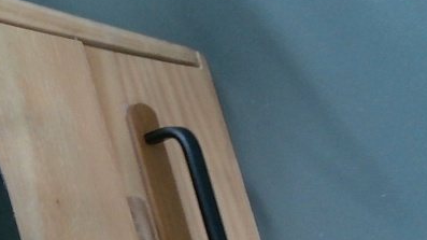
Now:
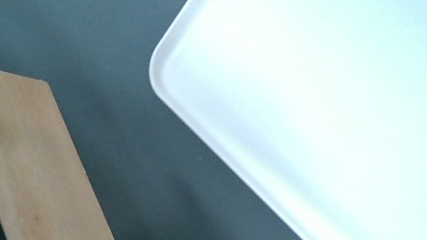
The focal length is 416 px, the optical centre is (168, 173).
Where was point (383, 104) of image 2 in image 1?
out of view
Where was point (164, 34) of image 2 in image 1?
out of view
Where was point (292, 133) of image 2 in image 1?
out of view
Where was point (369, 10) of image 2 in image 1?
out of view
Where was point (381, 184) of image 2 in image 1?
out of view
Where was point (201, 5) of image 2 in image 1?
out of view
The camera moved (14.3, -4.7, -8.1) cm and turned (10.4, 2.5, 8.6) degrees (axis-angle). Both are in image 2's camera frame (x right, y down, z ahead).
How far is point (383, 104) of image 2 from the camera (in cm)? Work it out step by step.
Same point in image 1: out of view, so can't triangulate
Estimated depth ≈ 30.8 cm
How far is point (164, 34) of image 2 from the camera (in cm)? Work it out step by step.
Same point in image 1: out of view, so can't triangulate
Estimated depth ≈ 39.8 cm
